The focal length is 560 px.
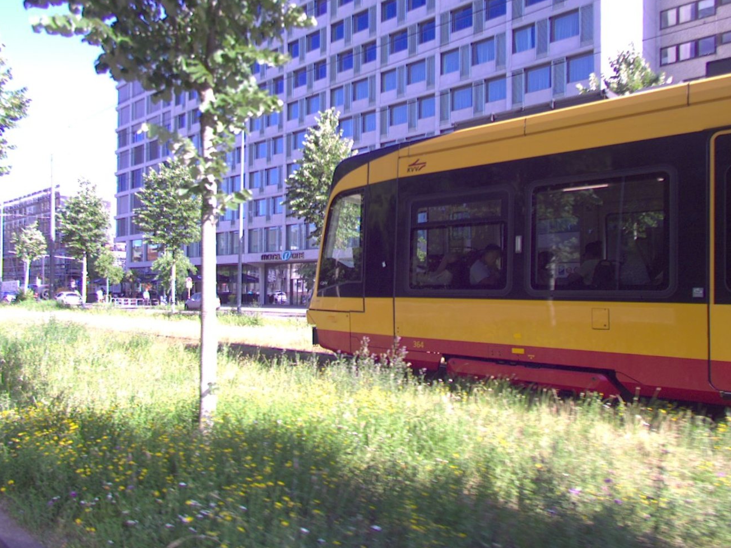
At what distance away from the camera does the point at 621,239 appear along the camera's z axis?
571 centimetres

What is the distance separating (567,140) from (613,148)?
503 mm

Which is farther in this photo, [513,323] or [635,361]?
[513,323]

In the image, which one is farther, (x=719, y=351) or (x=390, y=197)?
(x=390, y=197)

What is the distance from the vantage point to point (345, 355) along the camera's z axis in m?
8.11

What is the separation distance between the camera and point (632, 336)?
558cm

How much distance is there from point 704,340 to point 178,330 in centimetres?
1478

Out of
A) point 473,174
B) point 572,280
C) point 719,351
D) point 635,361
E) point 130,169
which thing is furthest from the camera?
point 130,169

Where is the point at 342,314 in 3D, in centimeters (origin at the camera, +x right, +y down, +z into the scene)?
(-33, 58, 814)

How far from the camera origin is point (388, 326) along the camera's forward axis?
24.8 feet

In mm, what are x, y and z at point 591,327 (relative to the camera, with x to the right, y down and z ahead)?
(2364, 538, 5830)

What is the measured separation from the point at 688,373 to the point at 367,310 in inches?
157

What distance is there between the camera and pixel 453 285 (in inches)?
276

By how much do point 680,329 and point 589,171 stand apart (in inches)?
70.9

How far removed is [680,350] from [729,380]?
0.45 m

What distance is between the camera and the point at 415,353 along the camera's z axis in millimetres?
7618

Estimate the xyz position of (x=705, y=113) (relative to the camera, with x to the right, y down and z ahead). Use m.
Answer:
(3.20, -1.47, 5.25)

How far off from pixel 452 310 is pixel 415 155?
209cm

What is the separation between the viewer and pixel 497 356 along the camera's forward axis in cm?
652

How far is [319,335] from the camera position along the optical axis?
28.0ft

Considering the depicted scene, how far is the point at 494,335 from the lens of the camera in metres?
6.56

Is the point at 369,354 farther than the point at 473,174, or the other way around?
the point at 369,354

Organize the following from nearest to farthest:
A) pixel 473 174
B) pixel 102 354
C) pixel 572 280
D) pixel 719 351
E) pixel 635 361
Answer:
pixel 719 351 → pixel 635 361 → pixel 572 280 → pixel 473 174 → pixel 102 354
